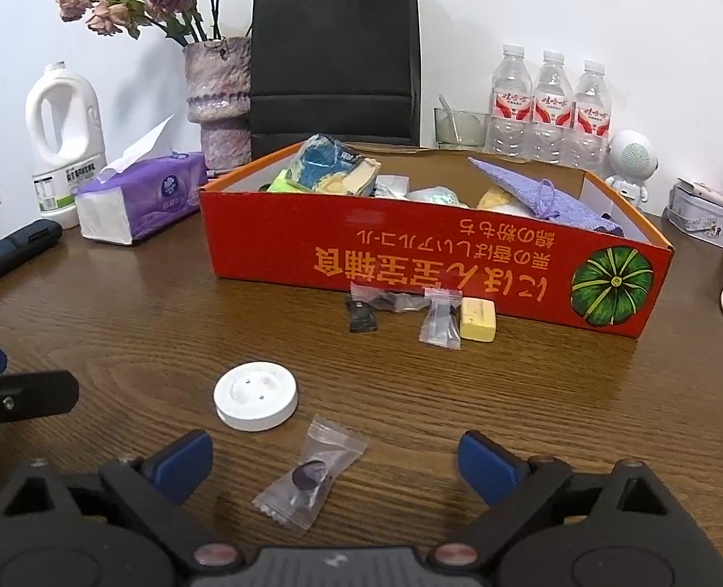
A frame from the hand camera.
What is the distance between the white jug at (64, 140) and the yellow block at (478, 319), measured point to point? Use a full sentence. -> Between the white jug at (64, 140) and the yellow block at (478, 319), the distance is 57.9 cm.
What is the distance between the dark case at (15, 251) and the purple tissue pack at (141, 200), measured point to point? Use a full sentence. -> Between the dark case at (15, 251) and the purple tissue pack at (141, 200), the distance is 18.4 cm.
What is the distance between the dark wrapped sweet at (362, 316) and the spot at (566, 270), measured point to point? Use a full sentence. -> Between the dark wrapped sweet at (362, 316) and the spot at (566, 270), the distance is 13.3 cm.
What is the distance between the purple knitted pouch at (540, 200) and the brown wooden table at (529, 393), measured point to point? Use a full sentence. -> Between the purple knitted pouch at (540, 200) and the brown wooden table at (529, 393), the distance is 14.4 cm.
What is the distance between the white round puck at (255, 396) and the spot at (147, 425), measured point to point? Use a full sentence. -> Between the white round puck at (255, 396) and the spot at (147, 425), the distance is 5.9 cm.
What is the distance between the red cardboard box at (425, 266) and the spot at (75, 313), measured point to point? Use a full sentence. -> Between the red cardboard box at (425, 266) and the spot at (75, 313), the distance is 26.9 cm.
